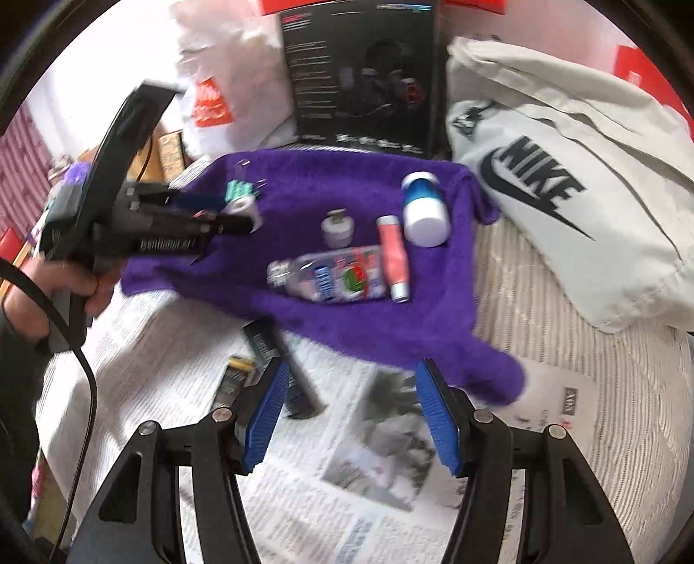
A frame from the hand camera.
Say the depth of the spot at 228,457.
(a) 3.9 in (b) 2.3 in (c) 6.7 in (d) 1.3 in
b
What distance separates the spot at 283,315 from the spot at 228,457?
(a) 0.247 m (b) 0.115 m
b
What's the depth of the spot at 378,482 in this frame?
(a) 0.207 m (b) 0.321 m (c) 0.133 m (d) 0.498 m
c
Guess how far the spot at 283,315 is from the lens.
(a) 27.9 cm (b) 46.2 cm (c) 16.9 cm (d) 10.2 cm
c
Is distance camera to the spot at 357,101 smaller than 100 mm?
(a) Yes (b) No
b
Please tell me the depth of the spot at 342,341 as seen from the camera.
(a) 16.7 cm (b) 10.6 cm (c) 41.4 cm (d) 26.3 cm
a
